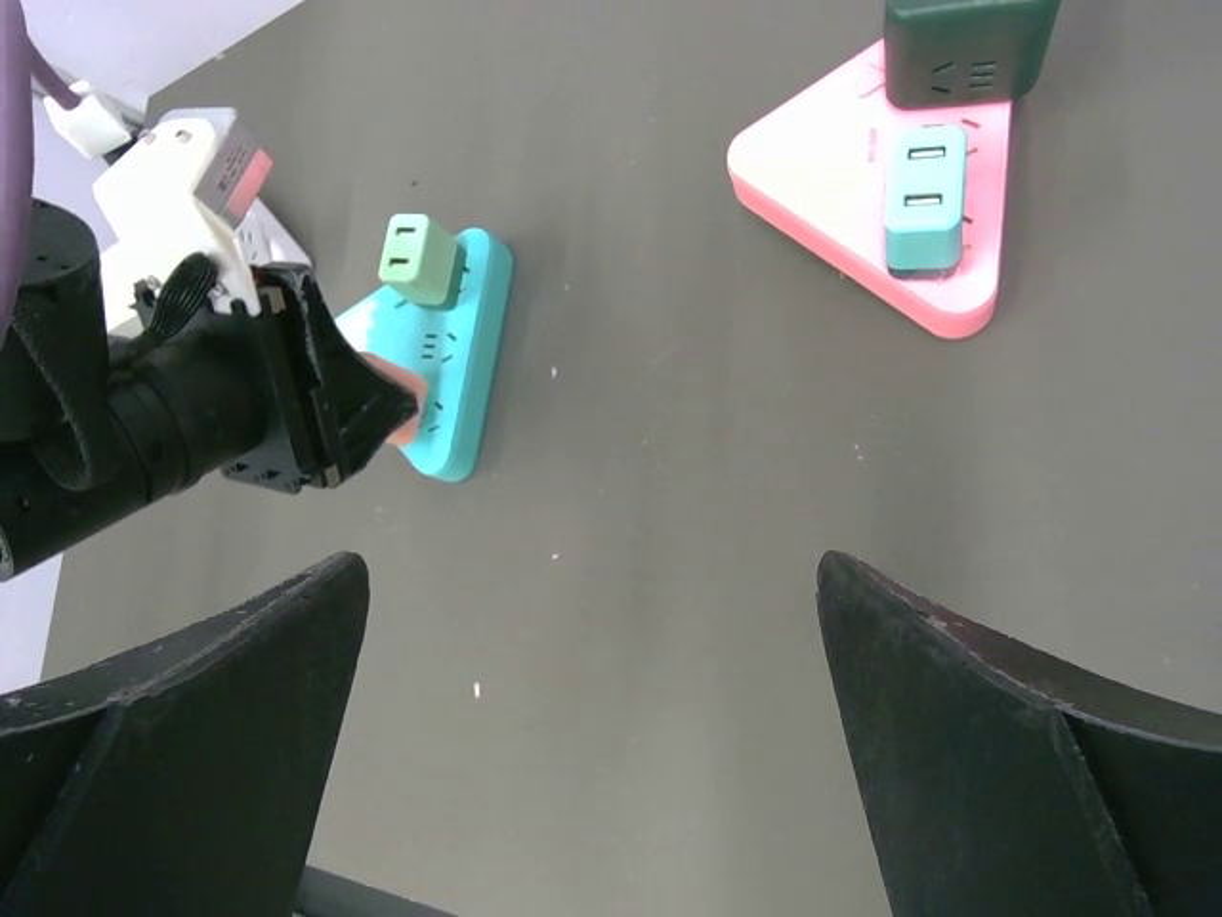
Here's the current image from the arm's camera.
Q1. check: width of the cyan USB adapter @ [927, 170] < 60 millimeters? Write 1 for yes and 0 for no.
A1. 1

Q2. Which has the lower depth value, the dark green plug @ [957, 52] or the pink power strip?
A2. The dark green plug.

Q3. What is the depth value of the cyan USB adapter @ [927, 170]?
A3. 260 millimeters or so.

